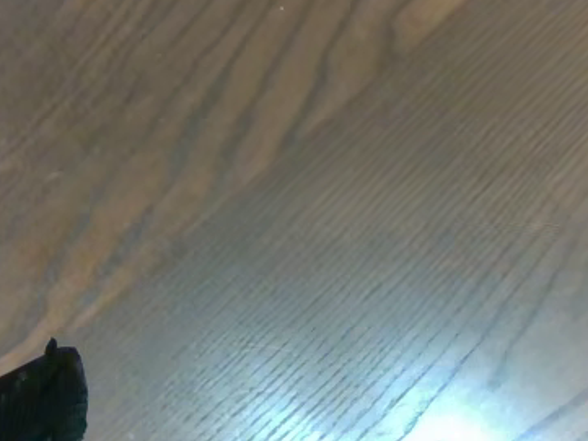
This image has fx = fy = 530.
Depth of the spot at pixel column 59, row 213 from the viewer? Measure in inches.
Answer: 11.0 inches
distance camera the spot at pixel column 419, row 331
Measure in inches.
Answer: 11.3 inches
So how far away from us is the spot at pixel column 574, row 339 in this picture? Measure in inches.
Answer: 11.3 inches
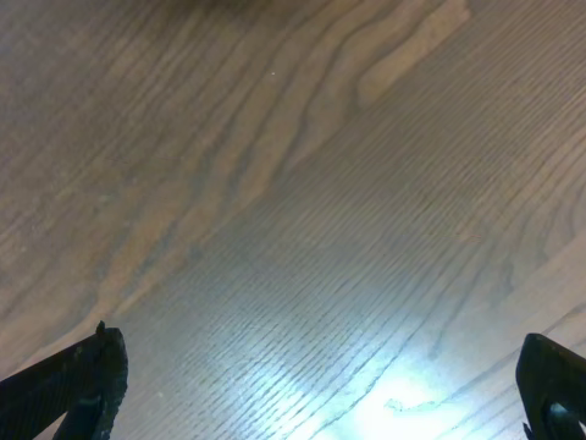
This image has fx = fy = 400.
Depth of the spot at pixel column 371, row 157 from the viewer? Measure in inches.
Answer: 10.8 inches
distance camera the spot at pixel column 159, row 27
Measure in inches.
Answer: 10.3 inches
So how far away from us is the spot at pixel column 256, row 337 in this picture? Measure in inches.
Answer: 11.3 inches
